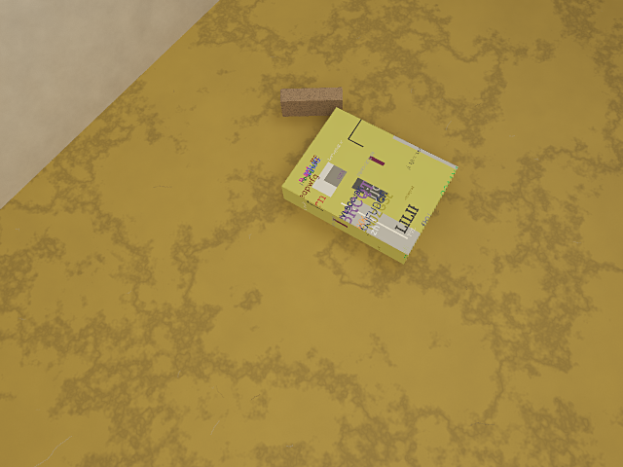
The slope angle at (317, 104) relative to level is 88 deg.
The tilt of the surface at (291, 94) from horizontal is 1 deg.
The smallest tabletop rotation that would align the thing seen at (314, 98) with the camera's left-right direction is 0 deg.
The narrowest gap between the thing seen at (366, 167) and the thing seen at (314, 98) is 8 mm.
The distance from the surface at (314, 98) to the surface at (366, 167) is 85 mm.
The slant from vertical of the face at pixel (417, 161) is 90 deg.
